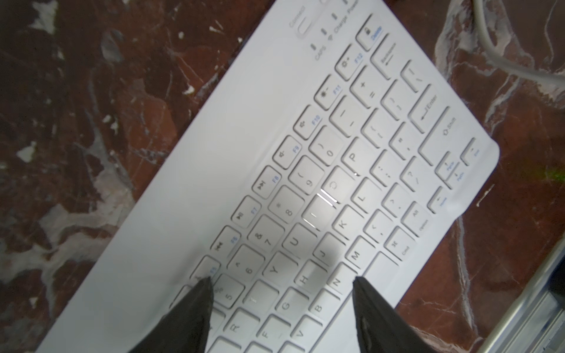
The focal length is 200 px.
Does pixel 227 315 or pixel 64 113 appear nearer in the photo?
pixel 64 113

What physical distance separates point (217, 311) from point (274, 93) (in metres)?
0.103

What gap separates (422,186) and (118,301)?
0.164m

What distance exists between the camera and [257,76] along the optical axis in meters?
0.088

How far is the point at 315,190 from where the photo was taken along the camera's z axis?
0.329 ft

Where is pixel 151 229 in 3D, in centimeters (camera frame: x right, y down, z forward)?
(-5.8, 2.3, 8.9)

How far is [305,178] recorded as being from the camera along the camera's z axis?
98 mm

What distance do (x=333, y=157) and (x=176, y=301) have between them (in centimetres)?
10.1

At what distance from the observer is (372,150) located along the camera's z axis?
10.4 cm

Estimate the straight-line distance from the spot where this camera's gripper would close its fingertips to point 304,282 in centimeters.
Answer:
1.6

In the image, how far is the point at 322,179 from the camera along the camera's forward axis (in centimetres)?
10.0

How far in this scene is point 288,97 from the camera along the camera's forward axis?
3.61 inches

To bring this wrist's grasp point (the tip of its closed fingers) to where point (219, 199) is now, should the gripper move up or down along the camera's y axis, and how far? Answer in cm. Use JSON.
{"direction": "up", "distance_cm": 4.0}

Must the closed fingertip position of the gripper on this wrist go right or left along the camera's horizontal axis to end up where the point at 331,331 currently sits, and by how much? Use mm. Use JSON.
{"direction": "right", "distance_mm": 29}

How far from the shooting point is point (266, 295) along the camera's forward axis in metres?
0.103

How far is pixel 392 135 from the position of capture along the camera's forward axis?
0.344ft

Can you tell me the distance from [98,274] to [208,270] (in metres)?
0.046

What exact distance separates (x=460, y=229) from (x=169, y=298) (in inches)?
6.91

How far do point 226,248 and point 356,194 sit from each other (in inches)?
2.79

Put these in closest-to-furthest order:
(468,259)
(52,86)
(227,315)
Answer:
(52,86)
(227,315)
(468,259)

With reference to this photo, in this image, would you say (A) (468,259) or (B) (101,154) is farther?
(A) (468,259)

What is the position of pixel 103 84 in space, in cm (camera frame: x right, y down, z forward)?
(-7.3, -3.5, 8.1)

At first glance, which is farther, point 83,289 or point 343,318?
point 343,318

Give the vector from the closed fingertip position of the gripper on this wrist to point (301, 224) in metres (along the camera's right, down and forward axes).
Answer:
(0.010, -0.027, 0.006)

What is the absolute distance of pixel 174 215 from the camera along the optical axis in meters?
0.090

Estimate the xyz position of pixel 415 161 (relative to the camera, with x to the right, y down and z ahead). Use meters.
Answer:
(0.075, -0.007, 0.110)

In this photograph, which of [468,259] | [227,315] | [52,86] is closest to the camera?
[52,86]
